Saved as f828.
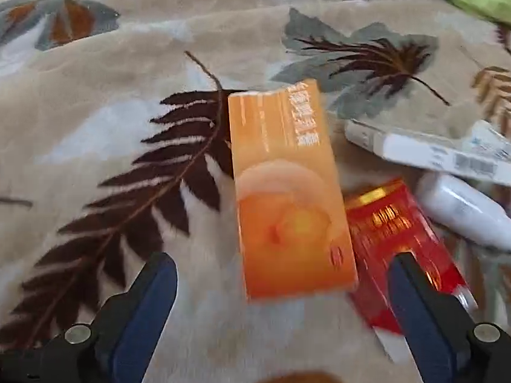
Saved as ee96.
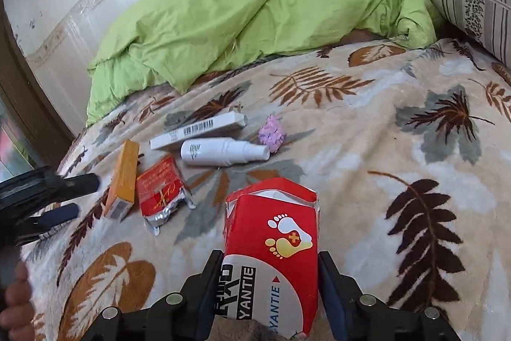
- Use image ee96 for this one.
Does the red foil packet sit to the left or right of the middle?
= left
